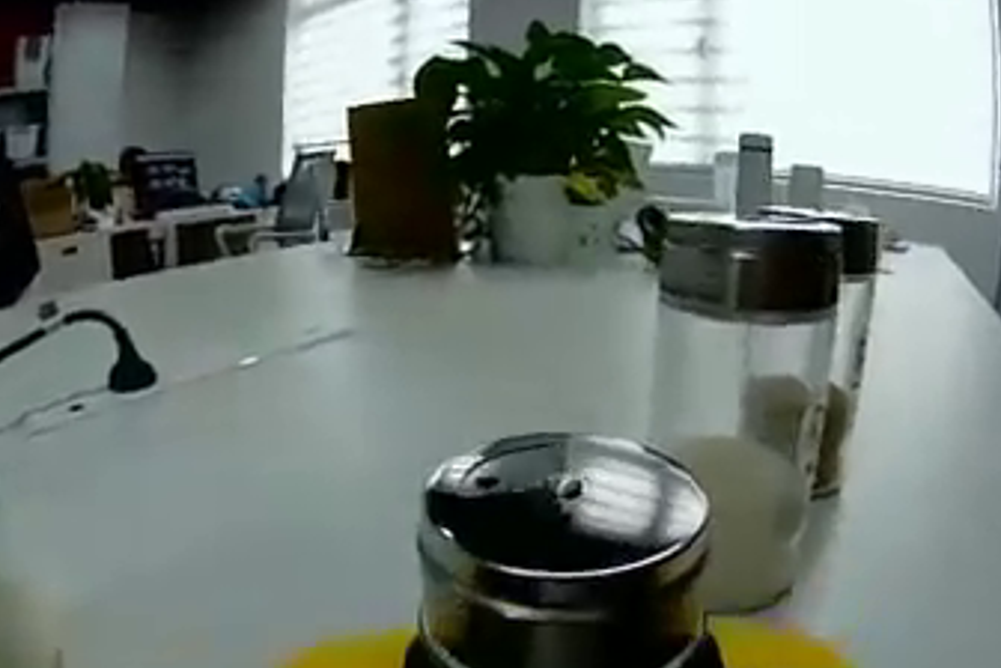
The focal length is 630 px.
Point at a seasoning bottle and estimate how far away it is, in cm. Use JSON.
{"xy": [749, 284], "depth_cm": 15.4}
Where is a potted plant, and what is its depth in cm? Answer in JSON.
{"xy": [552, 120], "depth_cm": 84.3}
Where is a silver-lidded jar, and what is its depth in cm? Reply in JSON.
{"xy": [558, 541], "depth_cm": 7.8}
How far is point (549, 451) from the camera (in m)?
0.10
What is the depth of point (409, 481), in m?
0.27
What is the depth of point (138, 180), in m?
2.48
